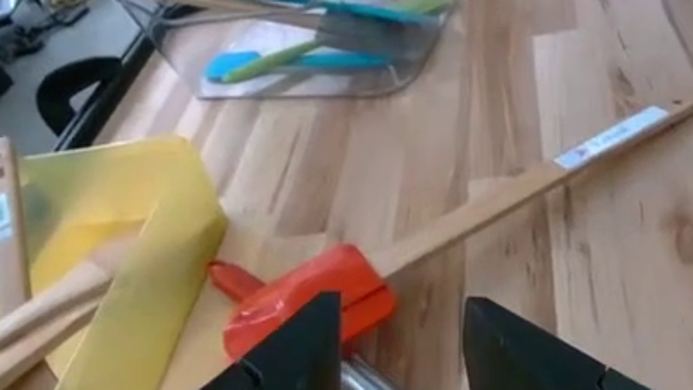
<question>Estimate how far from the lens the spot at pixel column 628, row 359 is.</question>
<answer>236 millimetres</answer>
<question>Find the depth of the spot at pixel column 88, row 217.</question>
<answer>438 millimetres</answer>
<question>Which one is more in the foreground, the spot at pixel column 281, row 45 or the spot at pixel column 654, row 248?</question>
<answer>the spot at pixel column 654, row 248</answer>
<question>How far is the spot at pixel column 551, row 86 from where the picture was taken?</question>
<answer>383 millimetres</answer>
